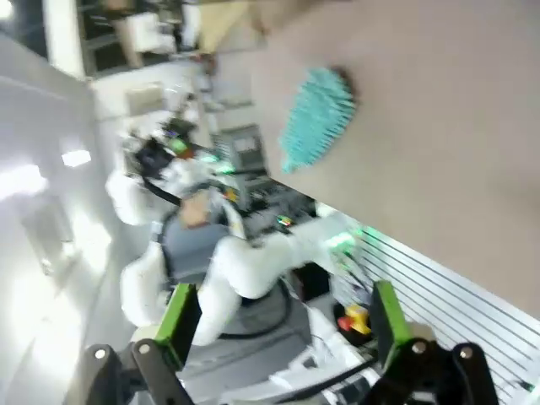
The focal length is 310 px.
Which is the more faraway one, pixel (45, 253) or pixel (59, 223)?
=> Between pixel (45, 253) and pixel (59, 223), the object deeper in the scene is pixel (59, 223).
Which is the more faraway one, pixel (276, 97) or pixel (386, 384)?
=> Between pixel (276, 97) and pixel (386, 384), the object deeper in the scene is pixel (276, 97).
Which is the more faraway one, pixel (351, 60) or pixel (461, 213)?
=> Between pixel (351, 60) and pixel (461, 213), the object deeper in the scene is pixel (351, 60).
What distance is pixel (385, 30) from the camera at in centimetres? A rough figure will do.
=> Pixel (385, 30) is at a depth of 34 cm.
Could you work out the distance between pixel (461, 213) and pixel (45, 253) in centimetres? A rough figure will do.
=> Straight-line distance, pixel (461, 213) to pixel (45, 253): 325 cm.
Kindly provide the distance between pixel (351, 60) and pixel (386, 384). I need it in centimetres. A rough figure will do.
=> The Euclidean distance from pixel (351, 60) to pixel (386, 384) measures 49 cm.
